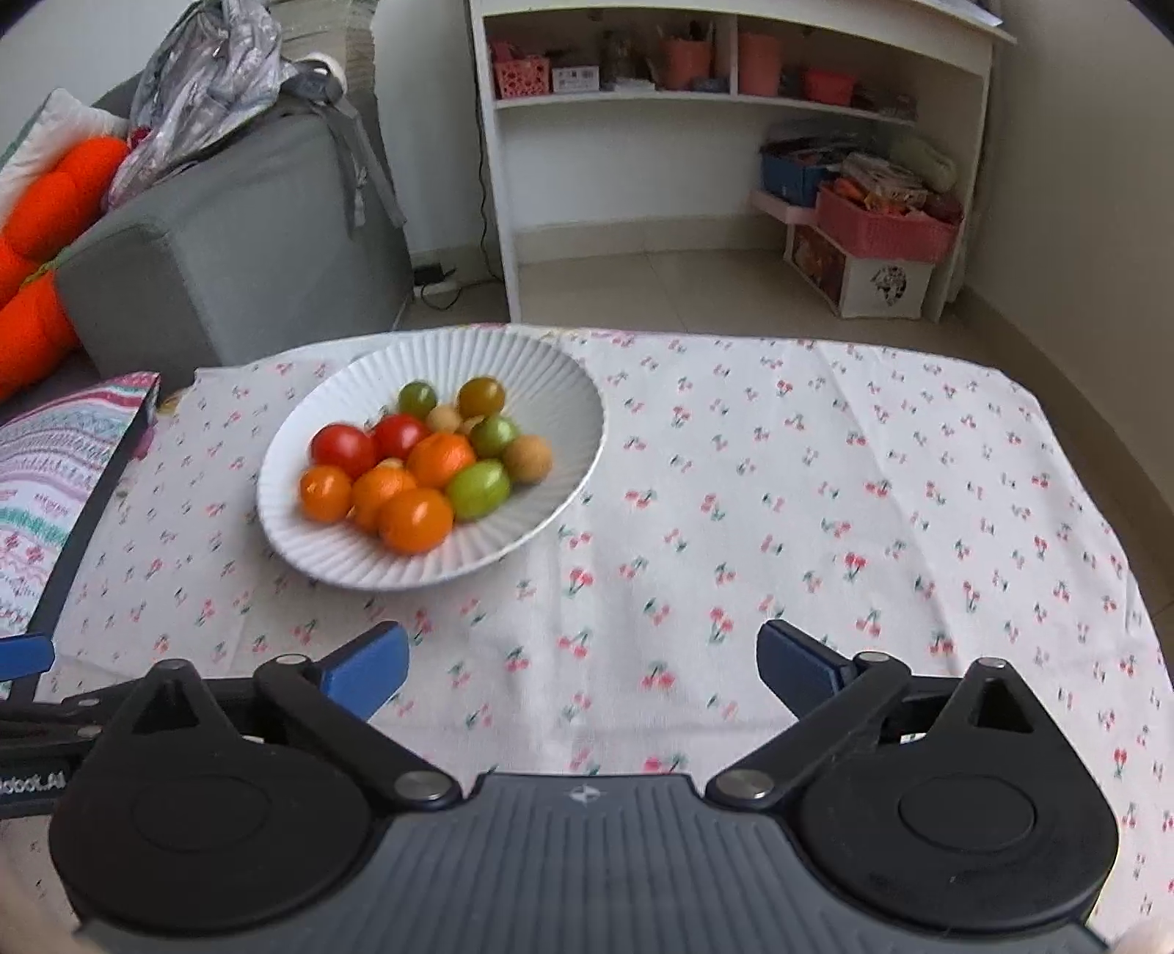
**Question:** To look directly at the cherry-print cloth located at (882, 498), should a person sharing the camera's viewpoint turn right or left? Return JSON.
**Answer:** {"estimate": "right"}

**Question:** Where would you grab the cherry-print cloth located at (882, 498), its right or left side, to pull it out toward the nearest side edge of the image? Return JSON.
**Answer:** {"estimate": "right"}

